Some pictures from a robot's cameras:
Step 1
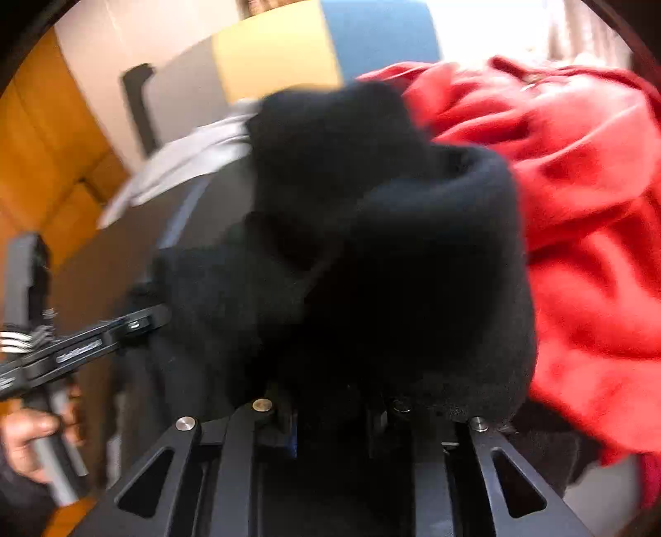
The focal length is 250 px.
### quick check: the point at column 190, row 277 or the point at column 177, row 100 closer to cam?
The point at column 190, row 277

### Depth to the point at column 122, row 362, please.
133 mm

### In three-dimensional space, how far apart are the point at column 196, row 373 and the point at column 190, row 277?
68 mm

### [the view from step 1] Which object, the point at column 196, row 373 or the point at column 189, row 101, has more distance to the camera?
The point at column 189, row 101

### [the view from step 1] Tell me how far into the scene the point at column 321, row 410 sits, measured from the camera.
100 mm

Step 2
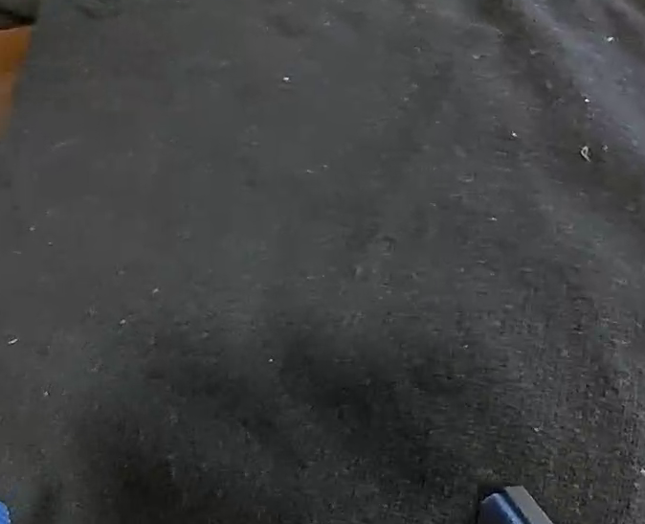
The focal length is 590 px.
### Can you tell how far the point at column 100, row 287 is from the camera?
170 mm

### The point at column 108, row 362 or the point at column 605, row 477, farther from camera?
The point at column 108, row 362

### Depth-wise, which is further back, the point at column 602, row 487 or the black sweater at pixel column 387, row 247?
The black sweater at pixel column 387, row 247

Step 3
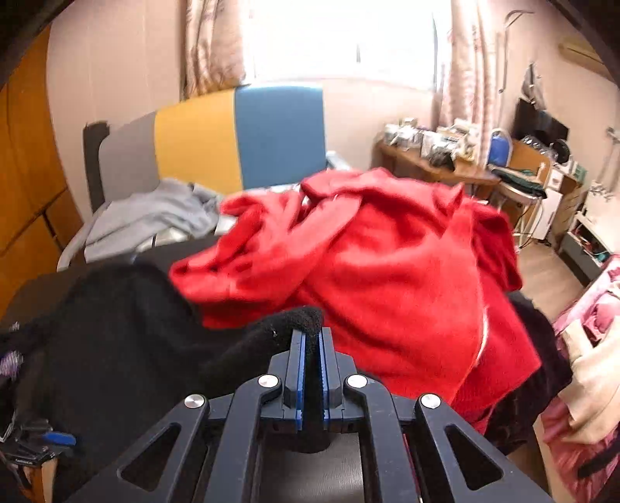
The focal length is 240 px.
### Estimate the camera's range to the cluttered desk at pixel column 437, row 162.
875 mm

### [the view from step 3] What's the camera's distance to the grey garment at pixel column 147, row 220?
724 mm

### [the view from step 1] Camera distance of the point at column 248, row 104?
538 mm

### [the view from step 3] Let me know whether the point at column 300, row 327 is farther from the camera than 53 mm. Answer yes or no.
Yes

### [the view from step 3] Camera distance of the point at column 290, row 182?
985 mm

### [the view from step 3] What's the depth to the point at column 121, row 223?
715 mm

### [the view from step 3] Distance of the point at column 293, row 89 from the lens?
797 mm

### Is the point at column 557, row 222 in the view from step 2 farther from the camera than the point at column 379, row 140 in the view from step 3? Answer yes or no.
No

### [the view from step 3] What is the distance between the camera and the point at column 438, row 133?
959 mm

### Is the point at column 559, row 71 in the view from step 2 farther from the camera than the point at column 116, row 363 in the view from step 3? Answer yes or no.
No

